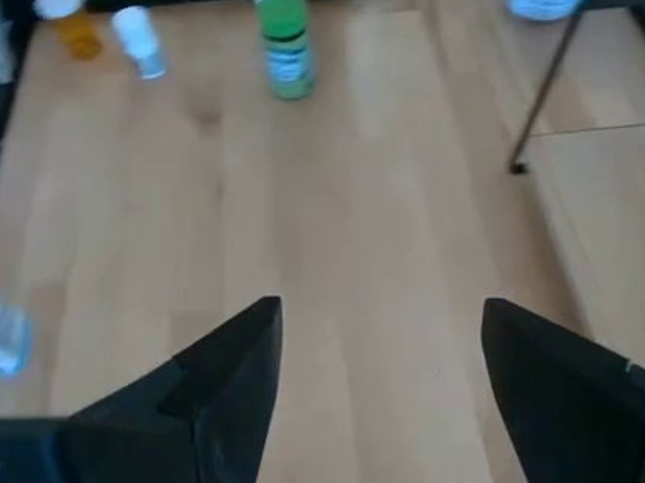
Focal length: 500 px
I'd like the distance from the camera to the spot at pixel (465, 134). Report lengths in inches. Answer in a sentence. From where the picture was taken, the spot at pixel (465, 134) is about 19 in away.
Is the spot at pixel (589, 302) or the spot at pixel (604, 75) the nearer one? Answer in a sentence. In the comparison between the spot at pixel (589, 302) and the spot at pixel (604, 75), the closer to the camera is the spot at pixel (589, 302).
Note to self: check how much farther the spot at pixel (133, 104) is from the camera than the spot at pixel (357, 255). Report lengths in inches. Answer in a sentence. The camera's distance to the spot at pixel (133, 104) is greater than its distance to the spot at pixel (357, 255) by 4 in.
